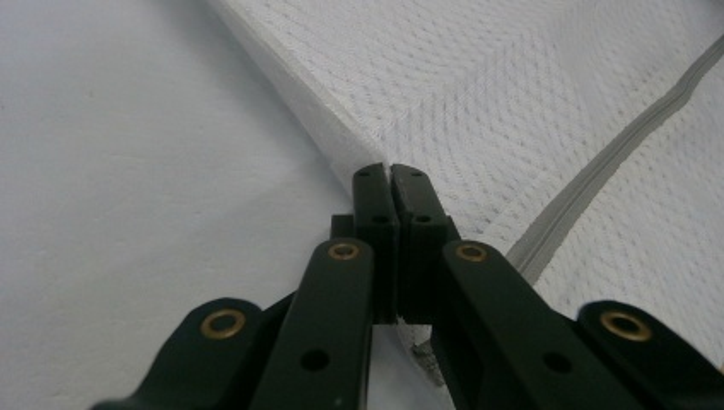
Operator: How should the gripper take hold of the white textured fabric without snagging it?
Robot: Pinch an edge gently
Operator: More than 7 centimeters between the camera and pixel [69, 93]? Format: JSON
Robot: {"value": true}
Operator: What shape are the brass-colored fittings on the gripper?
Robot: They are round rings with a hole in the middle.
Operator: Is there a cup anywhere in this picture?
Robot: No, there is no cup in view.
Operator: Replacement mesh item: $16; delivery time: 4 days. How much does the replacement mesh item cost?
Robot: The replacement mesh item costs $16.
